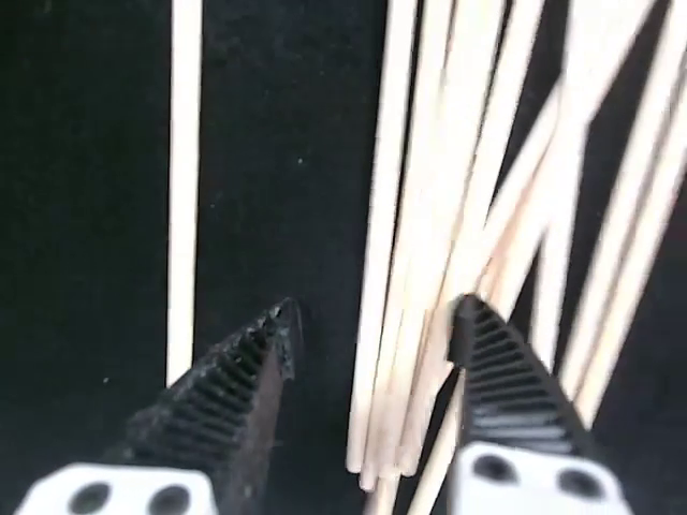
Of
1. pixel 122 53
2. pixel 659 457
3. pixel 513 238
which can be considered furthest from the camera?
pixel 659 457

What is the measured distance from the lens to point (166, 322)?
12.4cm

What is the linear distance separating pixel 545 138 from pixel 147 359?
117 mm

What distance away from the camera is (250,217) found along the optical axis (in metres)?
0.121

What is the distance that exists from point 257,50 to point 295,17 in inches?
0.46

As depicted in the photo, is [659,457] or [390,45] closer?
[390,45]

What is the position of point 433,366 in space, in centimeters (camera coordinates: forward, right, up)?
(13.8, 2.7, -3.3)

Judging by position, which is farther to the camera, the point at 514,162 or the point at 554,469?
the point at 514,162

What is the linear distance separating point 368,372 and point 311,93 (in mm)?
75

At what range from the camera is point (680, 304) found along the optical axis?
14.8 cm

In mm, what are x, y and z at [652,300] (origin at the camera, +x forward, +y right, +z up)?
(146, 94, -15)

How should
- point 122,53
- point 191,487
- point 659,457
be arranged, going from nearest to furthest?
point 191,487 → point 122,53 → point 659,457

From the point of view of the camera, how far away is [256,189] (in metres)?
0.120

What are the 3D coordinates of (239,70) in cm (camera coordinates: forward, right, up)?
(11.3, -2.3, 4.1)

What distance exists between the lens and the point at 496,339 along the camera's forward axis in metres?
0.107

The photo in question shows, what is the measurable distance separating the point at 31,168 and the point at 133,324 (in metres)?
0.043

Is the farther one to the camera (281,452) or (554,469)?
(281,452)

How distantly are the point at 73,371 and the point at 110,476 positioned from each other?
0.194 feet

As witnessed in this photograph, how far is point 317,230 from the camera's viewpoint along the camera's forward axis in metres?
0.124

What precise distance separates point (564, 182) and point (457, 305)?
0.043 metres

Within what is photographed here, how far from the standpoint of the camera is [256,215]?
121 mm

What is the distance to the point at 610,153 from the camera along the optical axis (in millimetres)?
131

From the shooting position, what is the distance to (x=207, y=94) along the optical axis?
0.113 m
